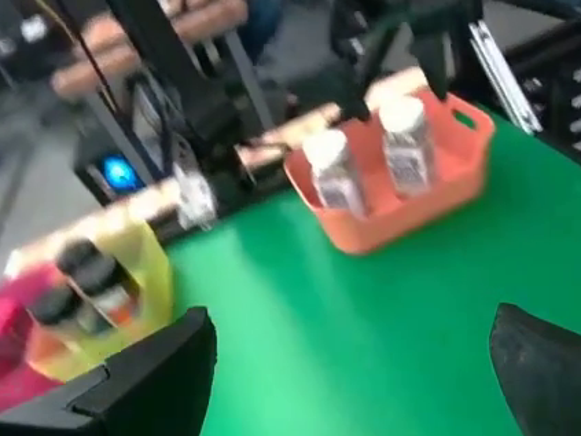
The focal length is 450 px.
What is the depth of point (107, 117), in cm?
174.1
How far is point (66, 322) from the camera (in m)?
0.424
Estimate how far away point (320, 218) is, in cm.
45.0
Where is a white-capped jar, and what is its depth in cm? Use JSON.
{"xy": [409, 162], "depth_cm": 46.7}
